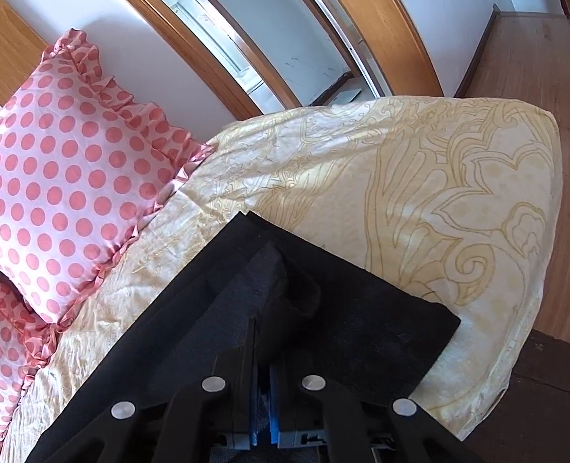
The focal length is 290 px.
- the point at (460, 424) → the point at (70, 126) length (centimeters): 51.6
- the point at (40, 372) vs the point at (128, 419) farther: point at (40, 372)
- the point at (354, 186) depth estimate (centimeters): 18.2
- estimated 3D distance, the point at (473, 291) to the point at (280, 93) (centimeters): 239.8
- distance from camera to the point at (70, 126) (centimeters): 33.1
